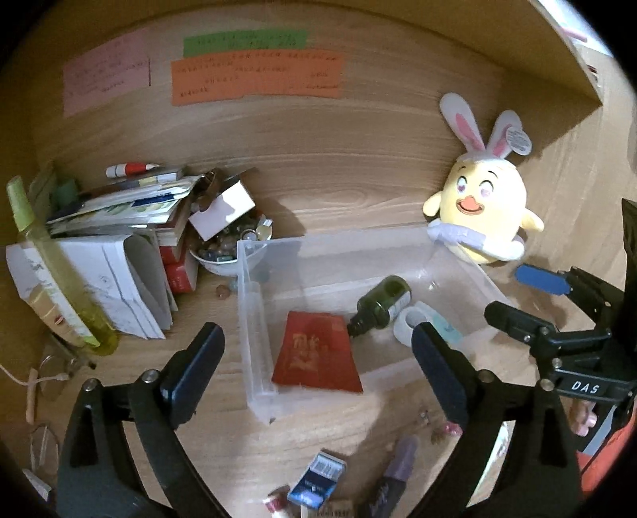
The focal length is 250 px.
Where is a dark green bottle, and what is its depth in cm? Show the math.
Position in the image: (383, 303)
Endpoints: (365, 294), (389, 323)
Size in pixels = √((389 − 365)² + (323 − 294)²) = 38 px
True size ≈ 3.9 cm
Distance from the camera = focal length × true size ÷ size in pixels = 250 × 3.9 ÷ 38 = 25.7 cm
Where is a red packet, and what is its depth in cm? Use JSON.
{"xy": [315, 357], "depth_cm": 16.2}
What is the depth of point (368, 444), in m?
0.163
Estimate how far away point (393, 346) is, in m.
0.242
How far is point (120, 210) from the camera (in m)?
0.170
